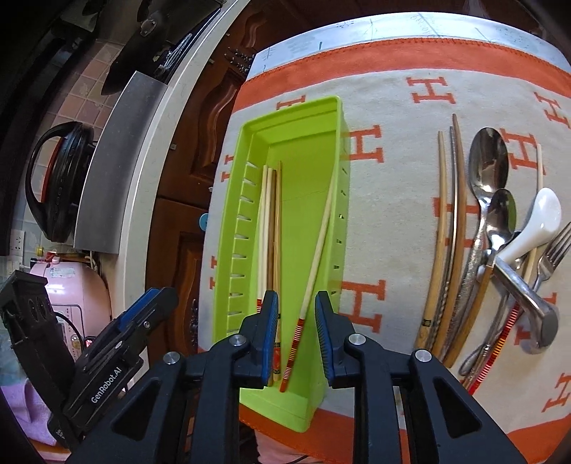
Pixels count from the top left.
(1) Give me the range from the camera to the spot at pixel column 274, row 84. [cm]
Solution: approx. 26.6 cm
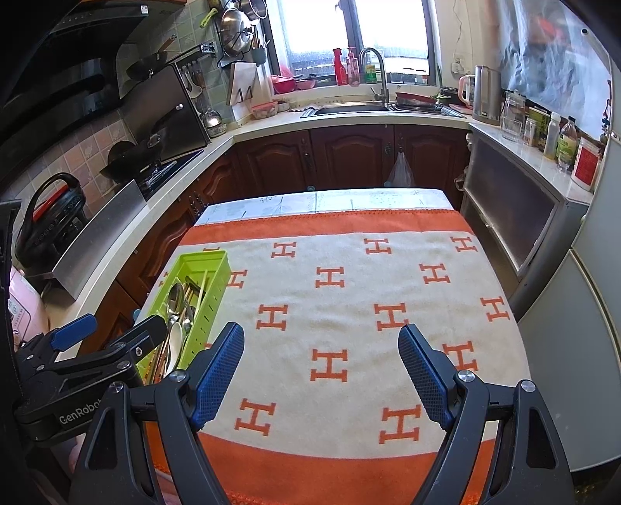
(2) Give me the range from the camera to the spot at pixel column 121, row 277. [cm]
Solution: approx. 41.7 cm
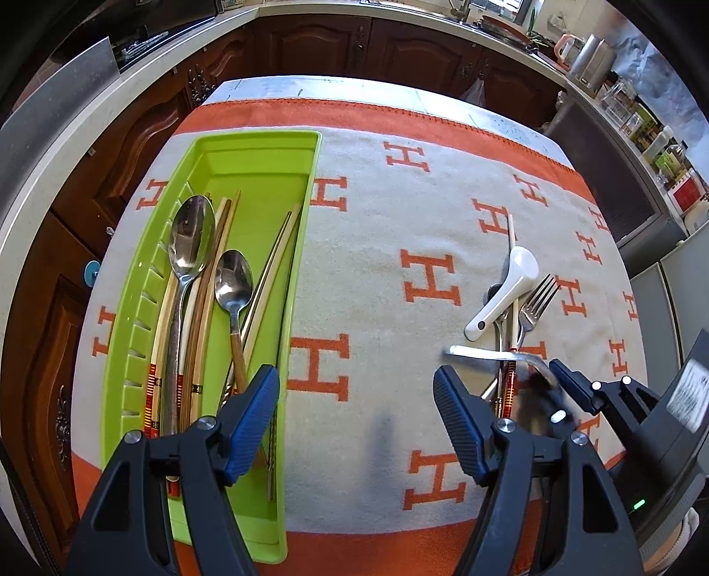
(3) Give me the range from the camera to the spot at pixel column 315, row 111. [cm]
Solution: approx. 27.8 cm
